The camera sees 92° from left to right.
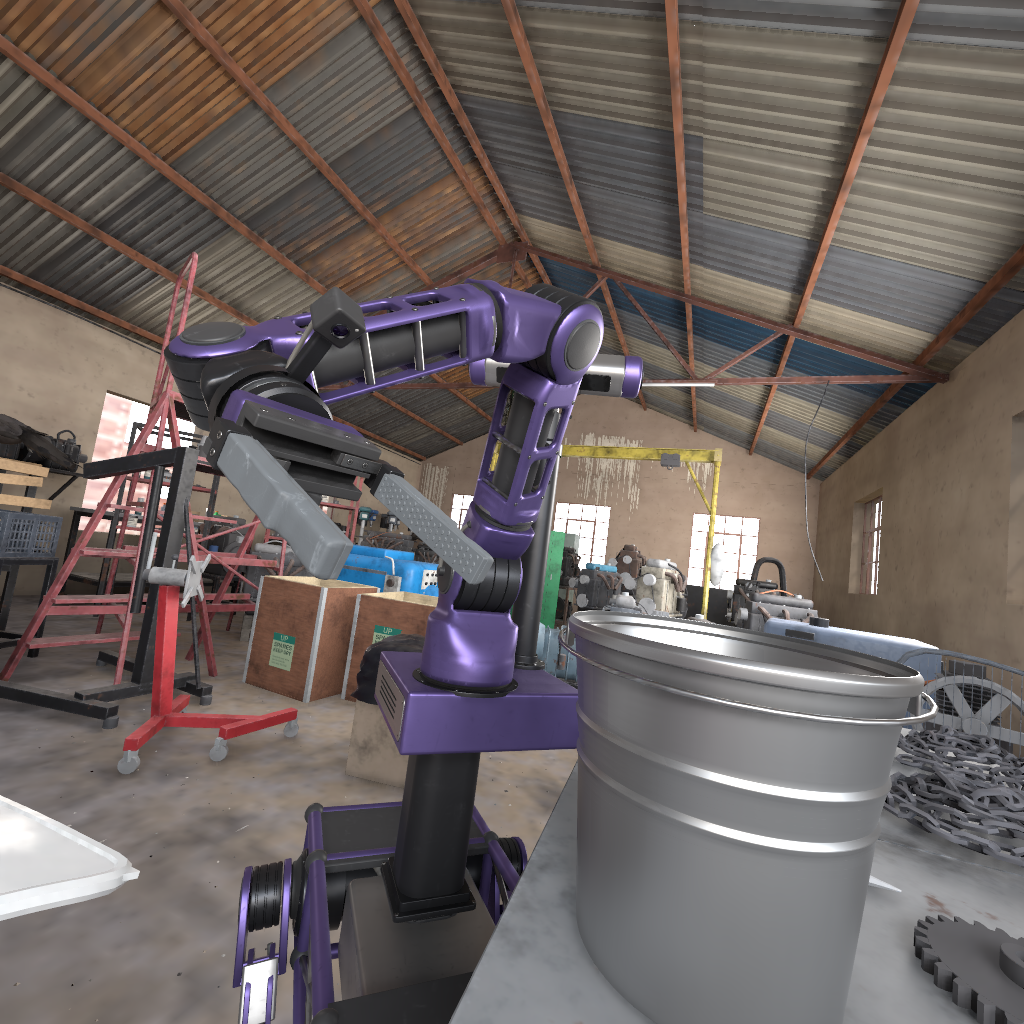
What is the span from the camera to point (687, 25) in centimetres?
279.8

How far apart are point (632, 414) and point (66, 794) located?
1022.5cm

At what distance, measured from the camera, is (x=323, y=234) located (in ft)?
18.004

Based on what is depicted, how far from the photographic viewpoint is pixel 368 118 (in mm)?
4453

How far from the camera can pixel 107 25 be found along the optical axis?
3.465 meters

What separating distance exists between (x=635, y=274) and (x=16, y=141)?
5722 millimetres

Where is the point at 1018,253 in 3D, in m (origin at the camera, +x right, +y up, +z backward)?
(3.076, 1.570, -2.968)

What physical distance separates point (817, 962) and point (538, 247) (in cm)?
693.3

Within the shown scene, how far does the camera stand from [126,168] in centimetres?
434.2

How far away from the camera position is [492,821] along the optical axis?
200.5 cm

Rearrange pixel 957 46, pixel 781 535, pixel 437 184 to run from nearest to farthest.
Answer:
pixel 957 46, pixel 437 184, pixel 781 535

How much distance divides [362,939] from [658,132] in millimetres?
4657

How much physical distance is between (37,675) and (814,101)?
570.8 cm

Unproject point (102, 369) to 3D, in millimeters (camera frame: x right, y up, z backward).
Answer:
(-4877, 1697, -5821)

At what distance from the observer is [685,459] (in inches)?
229.45

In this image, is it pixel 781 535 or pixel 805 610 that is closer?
pixel 805 610

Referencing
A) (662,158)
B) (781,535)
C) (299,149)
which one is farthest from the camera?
(781,535)

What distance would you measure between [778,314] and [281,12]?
4.890 metres

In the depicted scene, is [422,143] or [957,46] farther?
[422,143]

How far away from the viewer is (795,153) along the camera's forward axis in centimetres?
315.7

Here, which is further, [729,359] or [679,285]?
[729,359]

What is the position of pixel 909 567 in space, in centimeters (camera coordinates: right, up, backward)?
(387.0, -54.0, -475.8)

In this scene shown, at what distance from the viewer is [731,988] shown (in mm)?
318
